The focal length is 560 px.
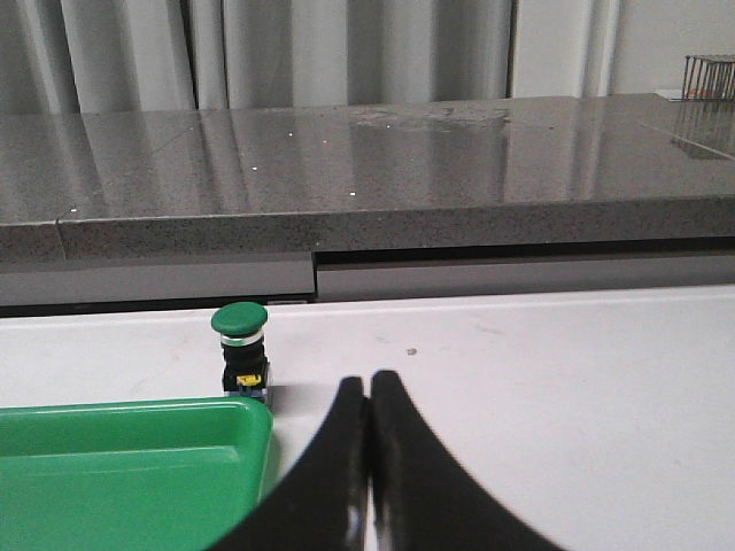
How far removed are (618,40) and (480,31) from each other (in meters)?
0.256

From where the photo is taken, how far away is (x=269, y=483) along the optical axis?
0.349 metres

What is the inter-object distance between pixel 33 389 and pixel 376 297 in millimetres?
302

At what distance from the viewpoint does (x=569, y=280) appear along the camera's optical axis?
0.561 meters

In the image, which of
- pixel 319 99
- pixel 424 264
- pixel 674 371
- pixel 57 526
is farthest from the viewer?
pixel 319 99

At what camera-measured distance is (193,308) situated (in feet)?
1.855

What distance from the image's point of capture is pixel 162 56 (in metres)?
1.051

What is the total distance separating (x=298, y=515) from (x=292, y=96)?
1.139 meters

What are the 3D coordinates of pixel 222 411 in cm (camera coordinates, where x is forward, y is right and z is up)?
(37.8, -9.4, -10.0)

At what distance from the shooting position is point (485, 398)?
1.373 ft

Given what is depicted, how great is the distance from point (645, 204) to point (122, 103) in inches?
38.76

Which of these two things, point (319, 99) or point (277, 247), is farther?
point (319, 99)

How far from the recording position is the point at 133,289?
55.3 centimetres

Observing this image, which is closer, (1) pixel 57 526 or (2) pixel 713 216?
(1) pixel 57 526

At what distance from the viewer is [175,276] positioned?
0.548m

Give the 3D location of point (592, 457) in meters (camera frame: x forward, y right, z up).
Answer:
(0.363, 0.145, -0.124)

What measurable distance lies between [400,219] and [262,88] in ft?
2.299

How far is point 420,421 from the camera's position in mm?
92

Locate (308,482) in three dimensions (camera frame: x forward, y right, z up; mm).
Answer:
(75, -7, -29)

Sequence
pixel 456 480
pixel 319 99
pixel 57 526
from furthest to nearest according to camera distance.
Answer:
pixel 319 99 > pixel 57 526 > pixel 456 480

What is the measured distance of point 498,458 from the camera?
364 mm

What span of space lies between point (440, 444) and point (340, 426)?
17 millimetres

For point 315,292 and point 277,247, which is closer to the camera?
point 277,247
